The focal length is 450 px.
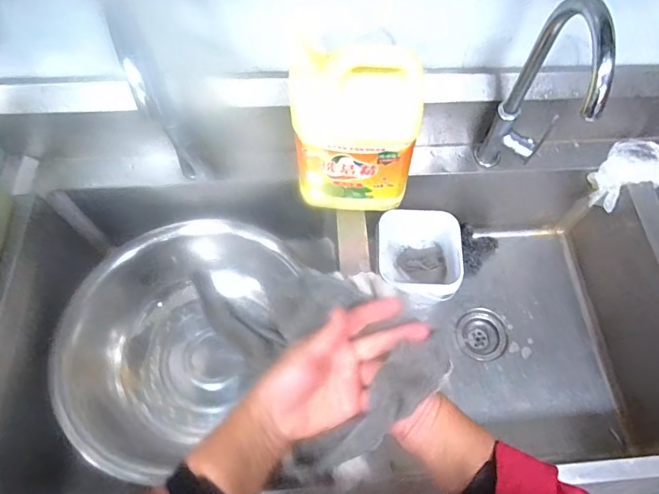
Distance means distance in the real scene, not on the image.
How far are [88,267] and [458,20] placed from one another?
2.682 ft

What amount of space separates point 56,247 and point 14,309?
0.488ft

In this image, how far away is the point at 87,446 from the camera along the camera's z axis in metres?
0.762

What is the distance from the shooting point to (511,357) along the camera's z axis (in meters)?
0.947

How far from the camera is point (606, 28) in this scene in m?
0.480

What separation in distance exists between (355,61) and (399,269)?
517mm

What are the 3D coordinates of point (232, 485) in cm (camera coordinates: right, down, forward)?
(-7.7, 19.2, 36.0)

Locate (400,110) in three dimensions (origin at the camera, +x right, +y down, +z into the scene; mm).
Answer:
(99, -189, 613)

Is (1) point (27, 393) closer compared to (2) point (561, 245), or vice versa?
(1) point (27, 393)

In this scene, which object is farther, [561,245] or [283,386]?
[561,245]

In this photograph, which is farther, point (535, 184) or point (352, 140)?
point (535, 184)

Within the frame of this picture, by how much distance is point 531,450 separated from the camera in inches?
33.77

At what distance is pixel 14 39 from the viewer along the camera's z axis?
0.723 meters

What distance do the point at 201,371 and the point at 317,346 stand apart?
628 mm

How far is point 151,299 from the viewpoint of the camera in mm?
895

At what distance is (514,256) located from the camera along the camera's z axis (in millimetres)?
1046

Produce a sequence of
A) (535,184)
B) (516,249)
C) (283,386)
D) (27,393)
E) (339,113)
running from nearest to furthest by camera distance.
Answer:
(283,386)
(339,113)
(27,393)
(535,184)
(516,249)

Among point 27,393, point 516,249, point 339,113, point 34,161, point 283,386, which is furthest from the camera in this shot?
point 516,249

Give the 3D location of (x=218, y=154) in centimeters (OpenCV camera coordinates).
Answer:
(-20.9, -17.6, 87.2)

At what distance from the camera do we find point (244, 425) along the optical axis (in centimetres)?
37.8

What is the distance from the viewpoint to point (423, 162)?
0.872 m

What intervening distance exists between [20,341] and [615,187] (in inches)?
43.19

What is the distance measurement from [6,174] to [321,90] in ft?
2.025
